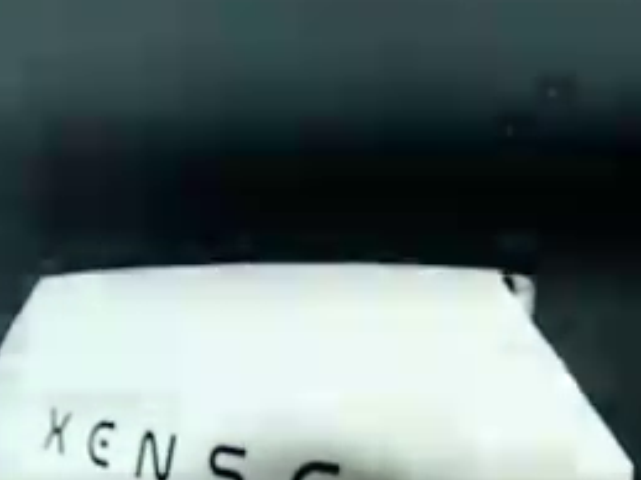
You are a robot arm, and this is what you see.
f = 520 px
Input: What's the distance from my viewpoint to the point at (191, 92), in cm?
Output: 22.2 centimetres.
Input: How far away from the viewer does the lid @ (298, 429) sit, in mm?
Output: 141 millimetres.
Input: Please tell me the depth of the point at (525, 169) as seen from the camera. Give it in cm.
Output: 15.3 centimetres.
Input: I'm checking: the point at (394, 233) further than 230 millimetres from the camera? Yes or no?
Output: No.
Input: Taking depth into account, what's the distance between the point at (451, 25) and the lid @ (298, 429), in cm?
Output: 14.1 centimetres.
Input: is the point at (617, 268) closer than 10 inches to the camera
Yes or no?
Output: Yes.
